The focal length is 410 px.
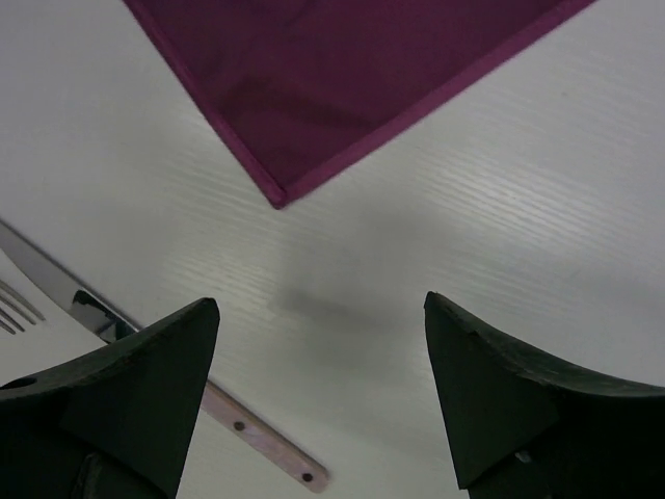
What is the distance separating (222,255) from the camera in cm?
21.0

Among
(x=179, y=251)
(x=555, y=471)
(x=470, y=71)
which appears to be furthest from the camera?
(x=179, y=251)

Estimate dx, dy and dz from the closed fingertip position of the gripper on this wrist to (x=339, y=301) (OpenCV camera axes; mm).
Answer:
(8, 6, 60)

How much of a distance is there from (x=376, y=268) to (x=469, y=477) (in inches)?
4.50

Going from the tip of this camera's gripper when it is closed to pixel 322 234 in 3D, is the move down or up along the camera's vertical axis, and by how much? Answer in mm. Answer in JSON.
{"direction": "up", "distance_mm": 28}

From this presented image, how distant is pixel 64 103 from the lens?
204 mm

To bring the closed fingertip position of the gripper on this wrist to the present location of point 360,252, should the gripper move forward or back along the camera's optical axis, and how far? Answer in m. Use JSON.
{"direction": "forward", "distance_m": 0.055}

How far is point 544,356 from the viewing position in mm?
90

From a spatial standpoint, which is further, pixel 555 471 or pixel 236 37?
pixel 236 37

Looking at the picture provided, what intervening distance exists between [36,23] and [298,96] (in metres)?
0.134

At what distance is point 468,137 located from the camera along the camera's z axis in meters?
0.192

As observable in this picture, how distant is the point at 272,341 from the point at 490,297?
4.45 inches

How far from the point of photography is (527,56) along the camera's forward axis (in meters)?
0.184

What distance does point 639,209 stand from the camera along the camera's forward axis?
191 millimetres

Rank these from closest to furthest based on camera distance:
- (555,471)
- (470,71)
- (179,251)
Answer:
(555,471) < (470,71) < (179,251)

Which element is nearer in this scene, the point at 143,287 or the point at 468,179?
the point at 468,179

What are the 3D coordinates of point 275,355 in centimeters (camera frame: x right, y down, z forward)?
(-3.1, 5.4, 21.6)

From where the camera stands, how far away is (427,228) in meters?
0.200

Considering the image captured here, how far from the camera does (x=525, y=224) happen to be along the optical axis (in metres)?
0.196

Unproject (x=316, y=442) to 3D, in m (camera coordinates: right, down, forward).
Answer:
(-0.010, 0.103, 0.222)

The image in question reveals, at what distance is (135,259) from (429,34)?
0.182 meters

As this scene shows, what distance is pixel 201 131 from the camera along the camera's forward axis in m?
0.201

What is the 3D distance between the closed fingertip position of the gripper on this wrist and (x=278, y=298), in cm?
6.6

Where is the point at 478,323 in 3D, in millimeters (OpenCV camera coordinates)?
(39, 20, 112)

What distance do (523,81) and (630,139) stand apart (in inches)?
2.21

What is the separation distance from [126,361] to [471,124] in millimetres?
171

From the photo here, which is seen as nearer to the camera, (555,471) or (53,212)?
(555,471)
